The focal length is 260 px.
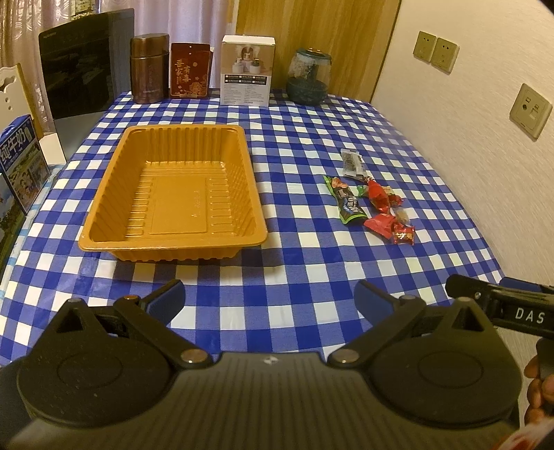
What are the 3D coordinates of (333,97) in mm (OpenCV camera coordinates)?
(222, -415, 797)

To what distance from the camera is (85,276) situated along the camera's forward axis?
10.40 inches

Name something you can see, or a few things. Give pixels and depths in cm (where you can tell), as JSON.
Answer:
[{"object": "orange tray", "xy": [104, 239]}, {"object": "blue milk carton", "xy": [19, 158]}, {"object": "checked tablecloth", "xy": [298, 277], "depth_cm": 31.9}]

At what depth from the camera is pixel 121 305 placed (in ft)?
0.262

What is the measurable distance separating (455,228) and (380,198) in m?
0.204

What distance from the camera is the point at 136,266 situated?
11.46 inches

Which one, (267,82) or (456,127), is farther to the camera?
(267,82)

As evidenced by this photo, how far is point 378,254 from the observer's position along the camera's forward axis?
35.9cm

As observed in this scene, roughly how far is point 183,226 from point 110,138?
0.326 meters

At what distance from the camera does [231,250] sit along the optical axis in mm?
305

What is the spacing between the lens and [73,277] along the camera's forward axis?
258 mm

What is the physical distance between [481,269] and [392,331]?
0.472m

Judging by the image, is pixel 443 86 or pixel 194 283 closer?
pixel 194 283

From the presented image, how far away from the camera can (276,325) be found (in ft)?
0.890

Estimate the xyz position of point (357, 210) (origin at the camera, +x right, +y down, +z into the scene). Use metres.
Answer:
(0.141, -0.013, 0.394)

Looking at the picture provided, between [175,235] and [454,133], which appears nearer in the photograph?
[175,235]

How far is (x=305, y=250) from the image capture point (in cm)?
35.0

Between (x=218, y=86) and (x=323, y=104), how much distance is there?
32.8 cm
